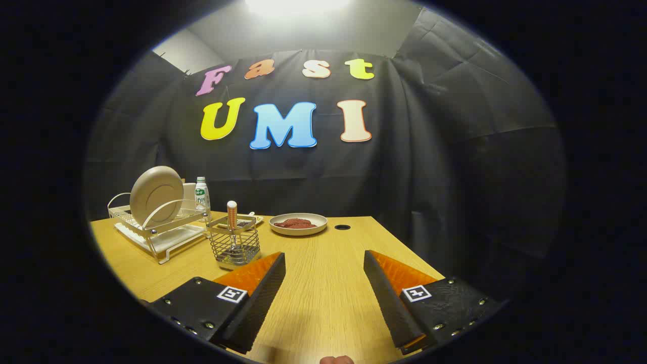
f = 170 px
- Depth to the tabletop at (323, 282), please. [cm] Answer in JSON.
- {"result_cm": 22.5}
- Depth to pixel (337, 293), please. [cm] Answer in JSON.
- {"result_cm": 19.3}
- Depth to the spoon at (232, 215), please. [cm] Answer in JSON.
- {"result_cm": 20.5}
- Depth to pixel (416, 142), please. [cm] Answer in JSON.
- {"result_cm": 74.6}
